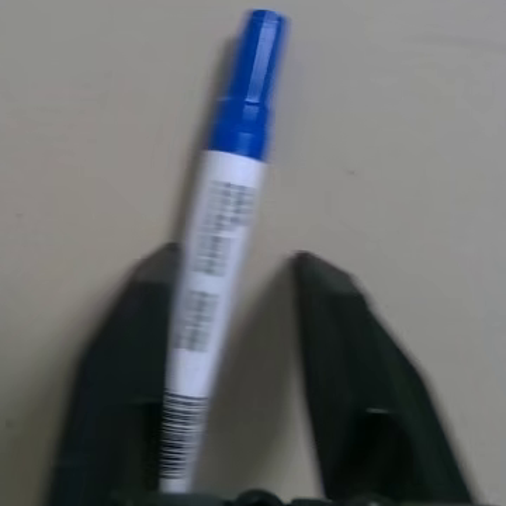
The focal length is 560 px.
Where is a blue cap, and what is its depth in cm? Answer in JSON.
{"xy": [243, 110], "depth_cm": 12.2}
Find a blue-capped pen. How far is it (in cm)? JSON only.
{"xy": [215, 243], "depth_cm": 12.2}
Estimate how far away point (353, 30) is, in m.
0.125
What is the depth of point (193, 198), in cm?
13.1
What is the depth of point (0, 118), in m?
0.139
